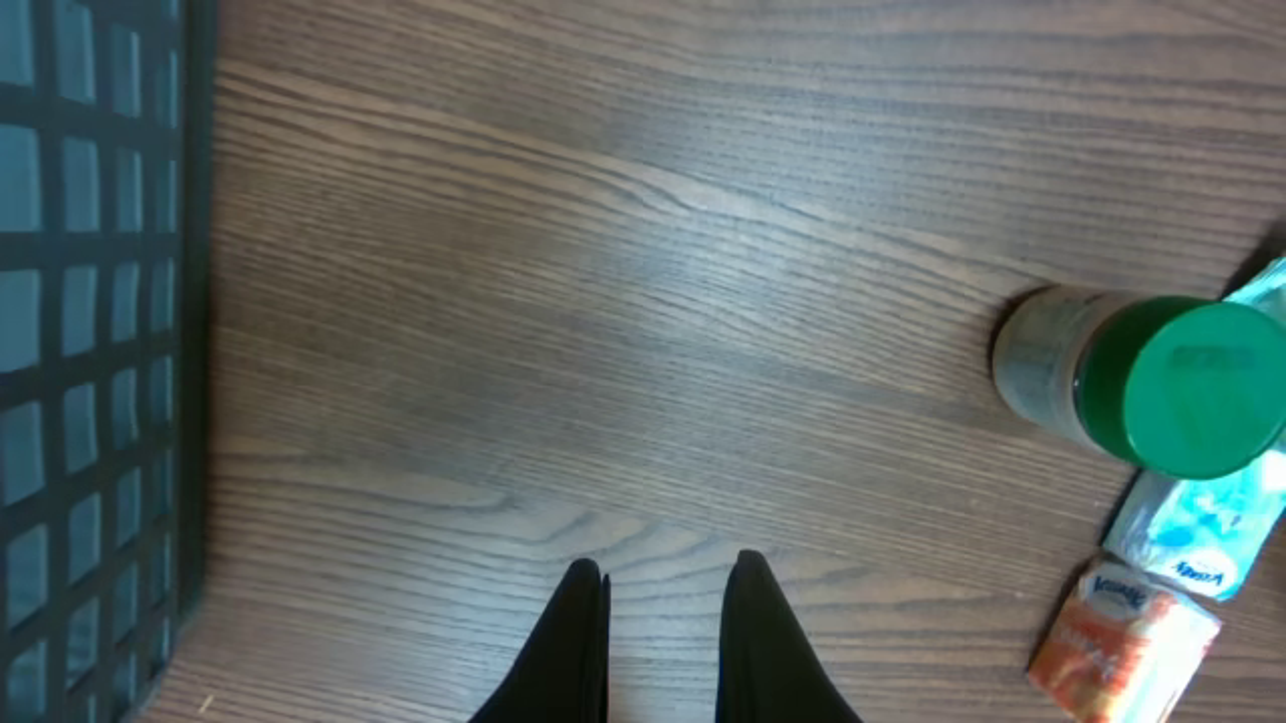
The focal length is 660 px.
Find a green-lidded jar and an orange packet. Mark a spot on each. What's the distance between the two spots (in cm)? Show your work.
Green-lidded jar: at (1146, 374), depth ~ 22.8 cm
Orange packet: at (1132, 633), depth ~ 29.4 cm
Offset in the image plane ~ 12.8 cm
Depth offset = 29.4 - 22.8 = 6.6 cm
Total distance = sqrt(offset in the image plane**2 + depth offset**2) = sqrt(12.8**2 + 6.6**2) = 14.4 cm
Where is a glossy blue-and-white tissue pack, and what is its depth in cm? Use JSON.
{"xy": [1190, 531], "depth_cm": 30.2}
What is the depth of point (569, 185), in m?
0.285
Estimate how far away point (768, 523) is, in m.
0.319
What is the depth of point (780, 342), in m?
0.303
